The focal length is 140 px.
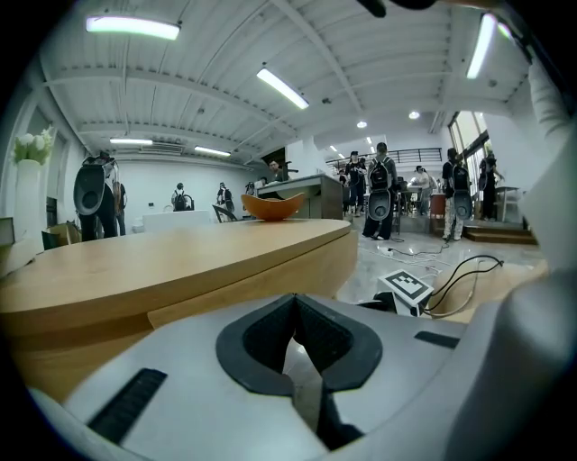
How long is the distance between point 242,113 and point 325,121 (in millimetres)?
1993

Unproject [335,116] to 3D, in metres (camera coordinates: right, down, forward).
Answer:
(1.070, -2.728, 2.662)

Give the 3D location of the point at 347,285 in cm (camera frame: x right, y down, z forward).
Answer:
(36.3, 37.4, 81.1)

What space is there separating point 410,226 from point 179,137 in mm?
5850

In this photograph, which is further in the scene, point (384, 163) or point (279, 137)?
point (279, 137)

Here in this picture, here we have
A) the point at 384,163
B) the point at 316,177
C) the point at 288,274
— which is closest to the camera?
the point at 288,274

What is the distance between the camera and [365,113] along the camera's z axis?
2.256 meters

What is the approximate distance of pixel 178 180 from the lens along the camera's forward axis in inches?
140.23

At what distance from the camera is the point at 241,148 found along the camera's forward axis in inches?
153.83

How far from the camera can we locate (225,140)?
3.472m

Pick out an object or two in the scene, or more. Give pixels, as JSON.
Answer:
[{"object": "tabletop", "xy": [179, 256]}]

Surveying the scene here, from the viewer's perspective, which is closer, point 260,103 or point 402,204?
point 260,103

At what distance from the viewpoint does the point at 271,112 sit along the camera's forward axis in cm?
253.4

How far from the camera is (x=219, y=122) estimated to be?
2.652m

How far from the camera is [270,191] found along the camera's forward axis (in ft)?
4.158

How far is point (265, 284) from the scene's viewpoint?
0.112m

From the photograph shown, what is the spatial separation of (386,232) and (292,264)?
2.227 metres

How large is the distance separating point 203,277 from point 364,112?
12.490 feet
